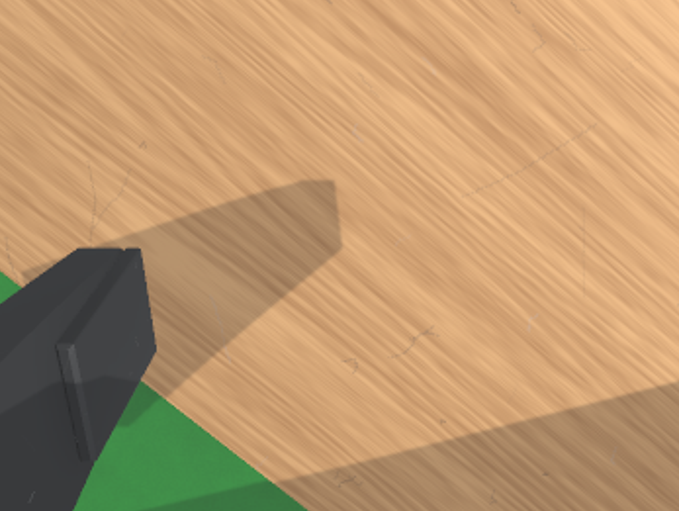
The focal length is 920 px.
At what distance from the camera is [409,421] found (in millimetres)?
262

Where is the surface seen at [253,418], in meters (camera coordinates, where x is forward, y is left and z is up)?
(0.272, 0.024, -0.047)

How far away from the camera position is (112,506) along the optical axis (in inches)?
11.70

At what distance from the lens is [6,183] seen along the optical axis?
0.262 meters

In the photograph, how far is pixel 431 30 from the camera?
22.3 centimetres

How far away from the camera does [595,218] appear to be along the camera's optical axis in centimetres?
23.1

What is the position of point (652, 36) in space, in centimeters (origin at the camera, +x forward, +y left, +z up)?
(21.3, -7.5, 5.2)

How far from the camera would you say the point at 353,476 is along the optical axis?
273 millimetres

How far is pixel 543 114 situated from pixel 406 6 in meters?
0.043

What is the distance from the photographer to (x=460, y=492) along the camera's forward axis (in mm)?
267

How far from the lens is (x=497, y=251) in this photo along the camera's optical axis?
24.0cm

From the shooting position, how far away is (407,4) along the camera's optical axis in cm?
22.3

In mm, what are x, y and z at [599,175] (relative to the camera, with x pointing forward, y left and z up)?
(227, -66, 20)
